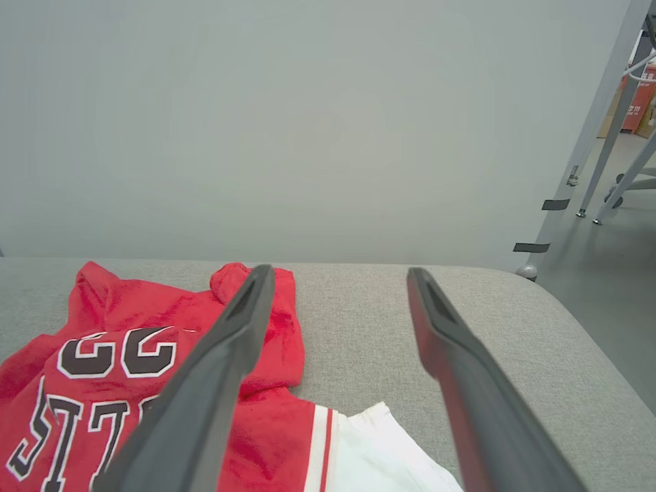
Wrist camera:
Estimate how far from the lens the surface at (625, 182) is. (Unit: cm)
134.4
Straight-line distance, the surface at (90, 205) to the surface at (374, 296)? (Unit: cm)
59.2
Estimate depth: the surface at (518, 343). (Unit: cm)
34.3
